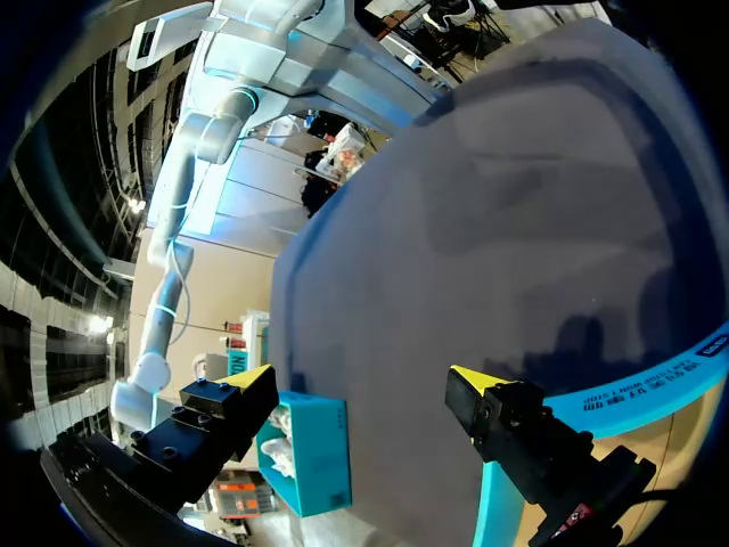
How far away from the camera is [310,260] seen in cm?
83.2

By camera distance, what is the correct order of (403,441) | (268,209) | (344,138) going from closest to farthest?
(403,441)
(344,138)
(268,209)

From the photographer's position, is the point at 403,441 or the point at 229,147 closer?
the point at 403,441

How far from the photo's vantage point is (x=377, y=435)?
0.413m

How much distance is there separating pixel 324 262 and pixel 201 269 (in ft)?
6.032

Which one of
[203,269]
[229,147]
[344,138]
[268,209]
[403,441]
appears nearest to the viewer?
[403,441]

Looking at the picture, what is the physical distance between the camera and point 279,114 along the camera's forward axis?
0.657m

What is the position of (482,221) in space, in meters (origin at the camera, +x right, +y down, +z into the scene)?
(0.187, -0.090, 0.336)

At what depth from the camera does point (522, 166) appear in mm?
283

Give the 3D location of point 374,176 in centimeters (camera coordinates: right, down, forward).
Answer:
(3.2, -27.9, 60.9)

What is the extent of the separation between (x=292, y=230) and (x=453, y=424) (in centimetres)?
263.8

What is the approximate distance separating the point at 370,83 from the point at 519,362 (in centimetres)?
88.6

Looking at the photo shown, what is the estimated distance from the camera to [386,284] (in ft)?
1.611

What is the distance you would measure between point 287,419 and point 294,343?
0.311 metres

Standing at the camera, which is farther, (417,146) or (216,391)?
(417,146)

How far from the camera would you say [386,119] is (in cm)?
77.9

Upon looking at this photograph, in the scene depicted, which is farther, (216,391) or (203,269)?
(203,269)

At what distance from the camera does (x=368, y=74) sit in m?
0.604

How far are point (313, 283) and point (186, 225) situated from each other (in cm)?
164.6

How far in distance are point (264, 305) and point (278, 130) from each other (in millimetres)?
2385

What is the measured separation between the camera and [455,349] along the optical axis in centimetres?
33.4

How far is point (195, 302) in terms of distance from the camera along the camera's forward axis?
1866 mm

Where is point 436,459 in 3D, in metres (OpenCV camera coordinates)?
(0.121, 0.293, 0.297)
